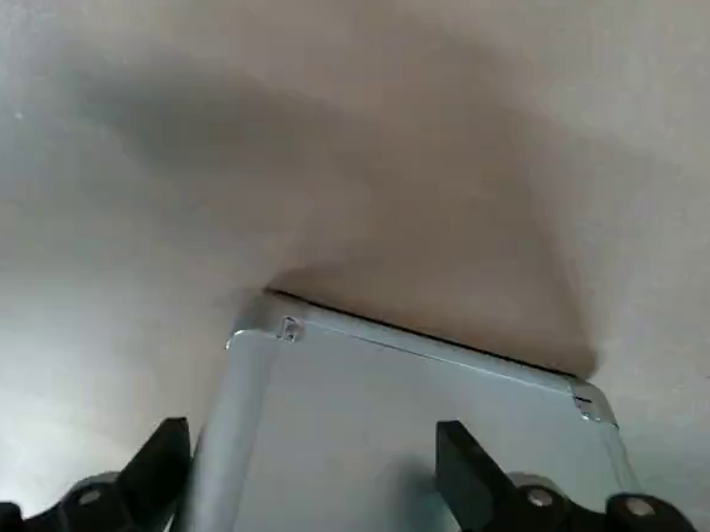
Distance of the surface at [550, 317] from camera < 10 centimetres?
nope
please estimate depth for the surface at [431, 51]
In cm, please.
Roughly 11.3 centimetres from the viewpoint.
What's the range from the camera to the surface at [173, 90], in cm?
The camera is 12.4 centimetres from the surface at [173, 90].
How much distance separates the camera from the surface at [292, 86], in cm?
Depth: 12.1 centimetres.
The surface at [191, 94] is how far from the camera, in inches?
Approximately 4.9 inches.
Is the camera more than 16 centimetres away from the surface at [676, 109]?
nope
